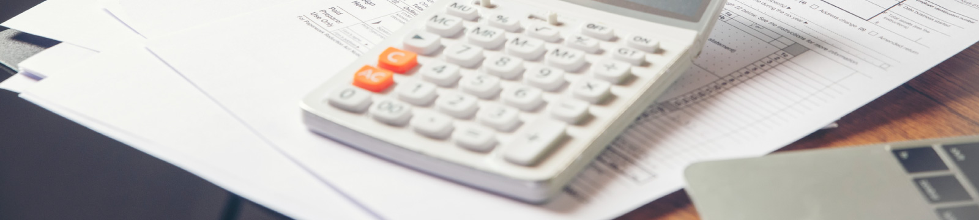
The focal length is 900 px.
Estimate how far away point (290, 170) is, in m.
0.46
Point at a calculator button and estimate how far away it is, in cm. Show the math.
Position in the image: (535, 142)
Endpoints: (506, 161), (562, 122)
Span in the image = √((562 − 506)² + (161 − 122)²) = 68 px
Actual span ≈ 3.2 cm
Distance = focal length × actual span / span in the image = 900 × 3.2 / 68 = 42.4 cm
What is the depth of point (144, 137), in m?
0.48
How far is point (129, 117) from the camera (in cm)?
49.5
